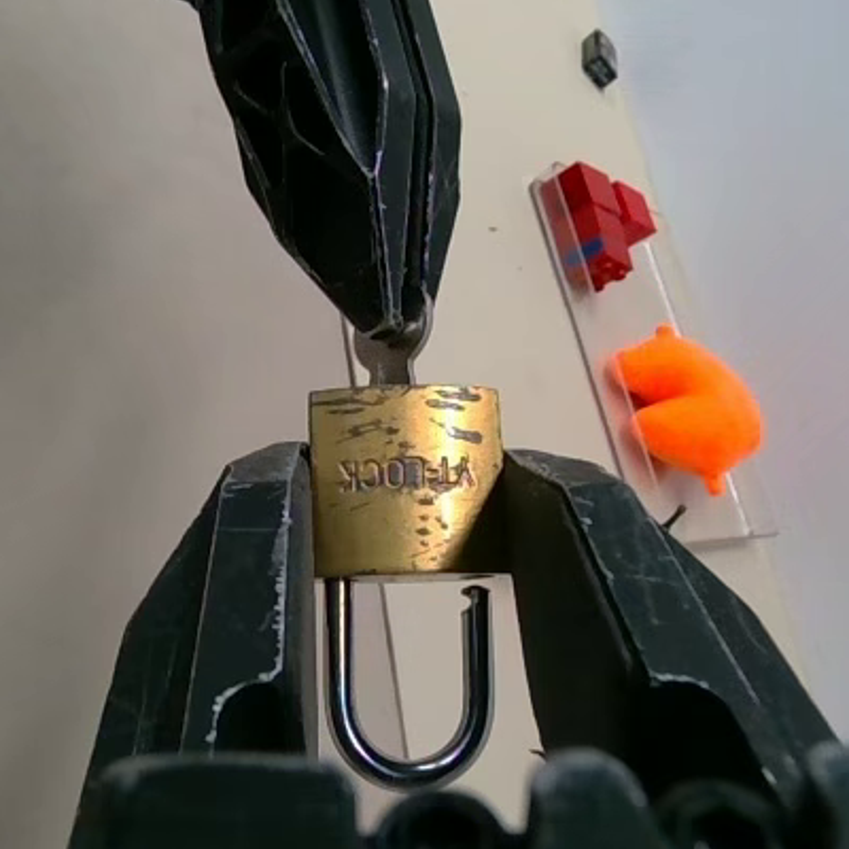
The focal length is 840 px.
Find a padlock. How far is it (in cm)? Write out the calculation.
Location: (406, 459)
Edge pixels: (404, 386), (410, 573)
Size in pixels = √((410 - 404)² + (573 - 386)²) = 187 px
Real size ≈ 2.3 cm
Depth = focal length · real size / size in pixels = 840 · 2.3 / 187 = 10.3 cm
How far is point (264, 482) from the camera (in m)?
0.090
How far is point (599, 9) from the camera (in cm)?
72.9
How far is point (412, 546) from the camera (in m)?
0.100
